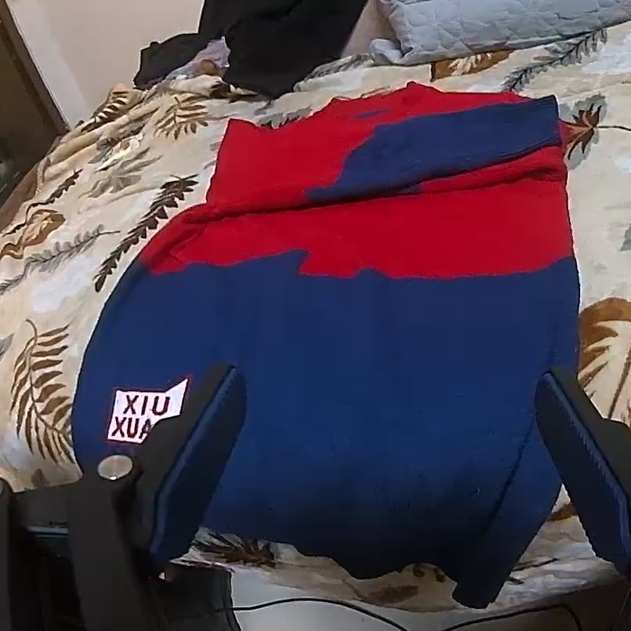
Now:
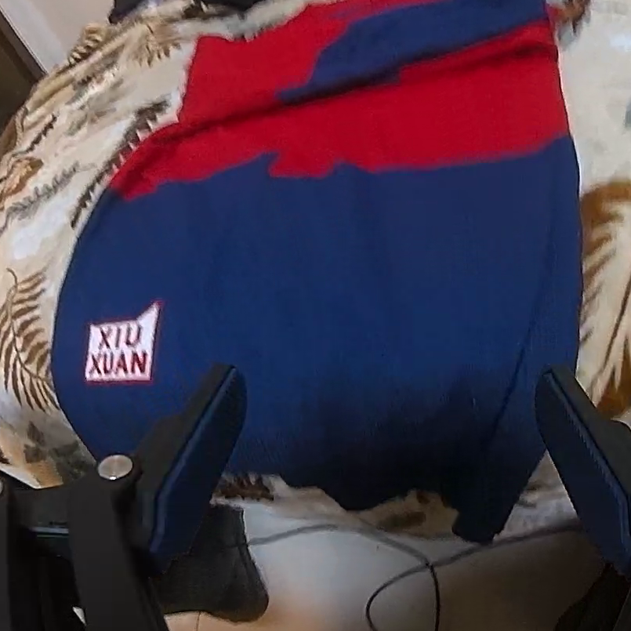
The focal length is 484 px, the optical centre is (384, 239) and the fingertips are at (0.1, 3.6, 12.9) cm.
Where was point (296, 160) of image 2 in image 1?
[322, 259]
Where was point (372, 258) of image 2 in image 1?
[390, 359]
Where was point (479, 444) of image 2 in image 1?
[478, 530]
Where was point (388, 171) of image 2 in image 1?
[408, 278]
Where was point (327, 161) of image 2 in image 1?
[350, 263]
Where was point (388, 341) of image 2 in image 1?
[401, 435]
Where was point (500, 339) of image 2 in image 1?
[502, 438]
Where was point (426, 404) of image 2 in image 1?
[432, 491]
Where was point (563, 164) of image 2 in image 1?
[566, 282]
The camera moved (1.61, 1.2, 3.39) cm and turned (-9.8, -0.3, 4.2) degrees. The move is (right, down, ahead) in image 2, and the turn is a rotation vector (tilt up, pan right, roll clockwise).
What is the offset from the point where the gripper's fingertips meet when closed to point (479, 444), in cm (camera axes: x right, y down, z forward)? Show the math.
Same point in image 1: (478, 530)
Lens distortion: too large to triangulate
Depth ≈ 20.4 cm
Right of the camera ≈ 4.3 cm
Down from the camera ≈ 9.4 cm
Offset = (right, down, depth) − fingertips = (4.3, 9.4, 20.4) − (0.1, 3.6, 12.9) = (4.2, 5.8, 7.5) cm
Would the fingertips close on that exact spot? no
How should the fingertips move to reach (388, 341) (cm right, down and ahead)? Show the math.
Same point in image 1: (401, 435)
Lens distortion: too large to triangulate
Depth ≈ 23.0 cm
Right of the camera = (x − centre x) × depth ÷ focal length = (388 − 384) × 23.0 ÷ 484 = 0.2 cm
Down from the camera = (y − centre y) × depth ÷ focal length = (341 − 239) × 23.0 ÷ 484 = 4.8 cm
Offset = (right, down, depth) − fingertips = (0.2, 4.8, 23.0) − (0.1, 3.6, 12.9) = (0.1, 1.2, 10.1) cm
Would the fingertips close on that exact spot? no
